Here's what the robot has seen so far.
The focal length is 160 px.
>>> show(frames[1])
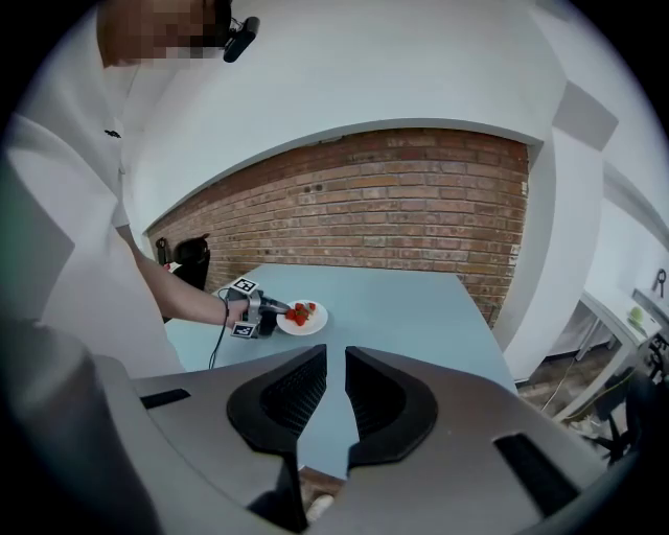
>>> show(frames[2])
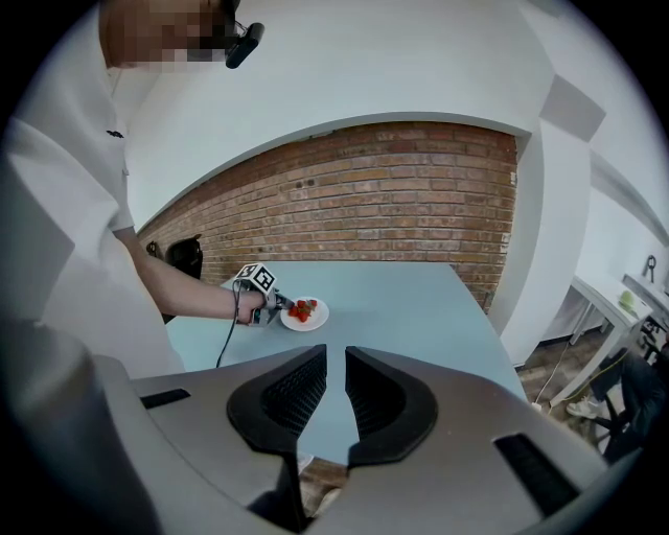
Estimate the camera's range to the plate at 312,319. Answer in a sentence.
In camera coordinates, the plate at 312,319 has a depth of 18.7 inches.
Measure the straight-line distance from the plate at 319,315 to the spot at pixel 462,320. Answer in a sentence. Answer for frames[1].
Going straight from the plate at 319,315 to the spot at pixel 462,320 covers 18.2 inches.
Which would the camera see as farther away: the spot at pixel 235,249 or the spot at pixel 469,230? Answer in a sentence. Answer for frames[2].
Comparing how far the spot at pixel 235,249 and the spot at pixel 469,230 are from the camera, the farther is the spot at pixel 235,249.
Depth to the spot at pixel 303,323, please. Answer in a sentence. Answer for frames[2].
The range from the camera to the spot at pixel 303,323 is 18.1 inches.
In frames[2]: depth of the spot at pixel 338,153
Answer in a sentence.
In camera coordinates, the spot at pixel 338,153 has a depth of 26.1 inches.
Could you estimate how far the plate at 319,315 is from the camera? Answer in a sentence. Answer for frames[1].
The distance from the camera to the plate at 319,315 is 19.4 inches.
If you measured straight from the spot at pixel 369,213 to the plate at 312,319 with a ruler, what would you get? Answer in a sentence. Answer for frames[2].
The segment joining the spot at pixel 369,213 and the plate at 312,319 has a length of 22.2 inches.
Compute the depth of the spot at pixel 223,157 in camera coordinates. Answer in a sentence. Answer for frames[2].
The distance from the camera to the spot at pixel 223,157 comes out to 26.7 inches.
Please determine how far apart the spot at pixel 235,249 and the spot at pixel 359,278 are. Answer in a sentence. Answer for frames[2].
From the spot at pixel 235,249 to the spot at pixel 359,278 it is 39.0 inches.
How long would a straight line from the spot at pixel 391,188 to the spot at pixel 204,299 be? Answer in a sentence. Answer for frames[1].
The direct distance between the spot at pixel 391,188 and the spot at pixel 204,299 works out to 31.7 inches.
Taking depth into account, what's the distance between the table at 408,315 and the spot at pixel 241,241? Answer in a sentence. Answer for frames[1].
distance from the table at 408,315 to the spot at pixel 241,241 is roughly 47.2 inches
